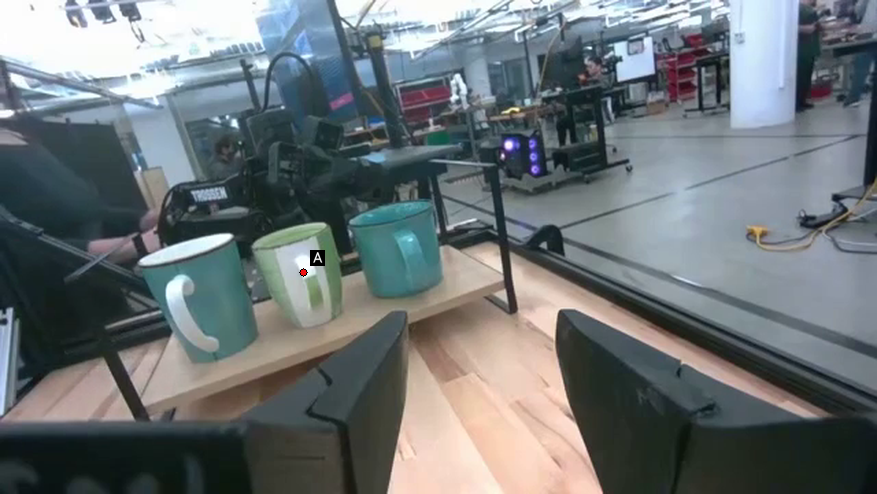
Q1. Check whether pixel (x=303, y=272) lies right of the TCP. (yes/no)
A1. No

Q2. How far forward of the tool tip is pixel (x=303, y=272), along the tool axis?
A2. Roughly 32.5 cm.

